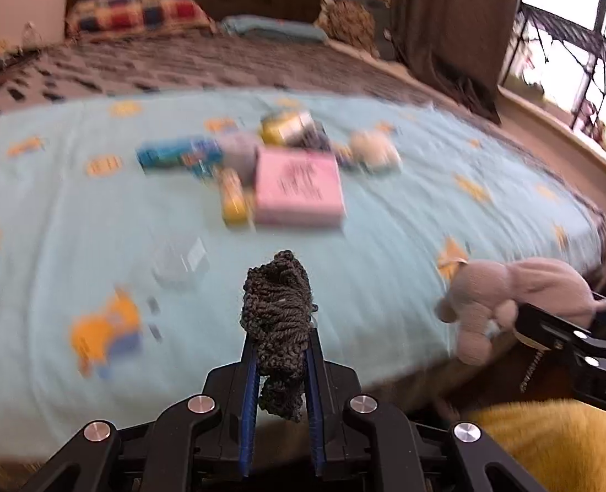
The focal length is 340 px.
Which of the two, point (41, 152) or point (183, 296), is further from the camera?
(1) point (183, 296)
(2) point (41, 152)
2
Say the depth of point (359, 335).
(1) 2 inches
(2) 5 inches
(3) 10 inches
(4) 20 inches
3
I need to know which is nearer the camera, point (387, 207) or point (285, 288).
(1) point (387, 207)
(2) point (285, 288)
2
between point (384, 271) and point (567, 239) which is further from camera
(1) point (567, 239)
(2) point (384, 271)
1
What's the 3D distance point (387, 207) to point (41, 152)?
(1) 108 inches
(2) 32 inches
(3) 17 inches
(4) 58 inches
3
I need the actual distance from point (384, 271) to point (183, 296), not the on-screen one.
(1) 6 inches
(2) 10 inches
1
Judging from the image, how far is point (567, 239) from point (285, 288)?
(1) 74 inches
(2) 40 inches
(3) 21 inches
3
